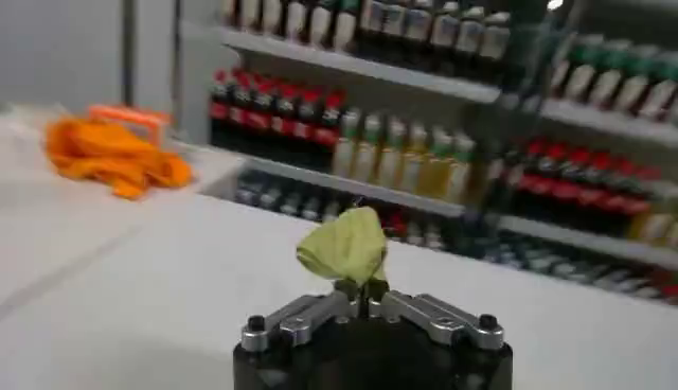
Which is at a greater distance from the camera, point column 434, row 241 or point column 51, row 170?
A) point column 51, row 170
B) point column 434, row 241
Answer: B) point column 434, row 241
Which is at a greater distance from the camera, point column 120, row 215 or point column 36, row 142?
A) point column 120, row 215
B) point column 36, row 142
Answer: B) point column 36, row 142
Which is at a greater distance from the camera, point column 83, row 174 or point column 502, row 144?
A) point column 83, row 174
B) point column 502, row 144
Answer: B) point column 502, row 144
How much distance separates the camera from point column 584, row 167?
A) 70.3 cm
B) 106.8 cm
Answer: B) 106.8 cm
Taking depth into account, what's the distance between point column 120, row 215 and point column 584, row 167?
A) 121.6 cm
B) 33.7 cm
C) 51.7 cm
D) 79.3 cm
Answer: A) 121.6 cm
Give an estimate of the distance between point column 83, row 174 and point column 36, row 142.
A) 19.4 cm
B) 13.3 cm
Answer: A) 19.4 cm
